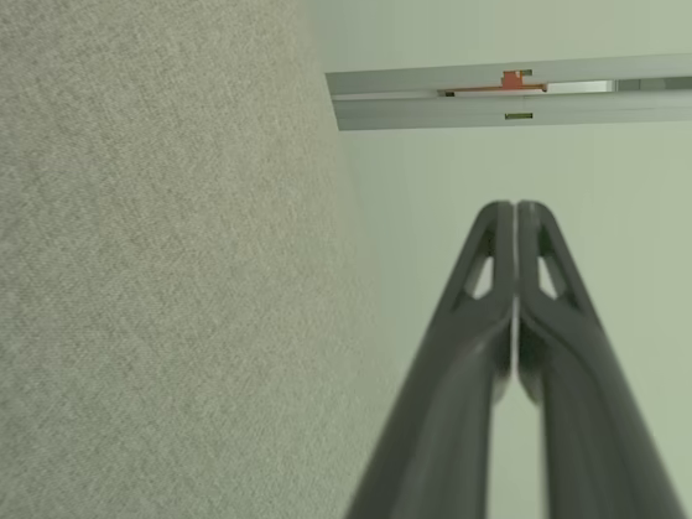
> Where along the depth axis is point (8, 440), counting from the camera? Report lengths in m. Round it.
It's about 0.19 metres away.
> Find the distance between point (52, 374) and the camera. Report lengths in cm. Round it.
That's 20 centimetres.
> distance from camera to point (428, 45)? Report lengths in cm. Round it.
Point (428, 45) sits about 69 centimetres away.
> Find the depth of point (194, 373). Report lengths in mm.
The depth is 268 millimetres.
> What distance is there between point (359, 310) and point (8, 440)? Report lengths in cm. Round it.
roughly 30 centimetres
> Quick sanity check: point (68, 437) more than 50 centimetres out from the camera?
No.
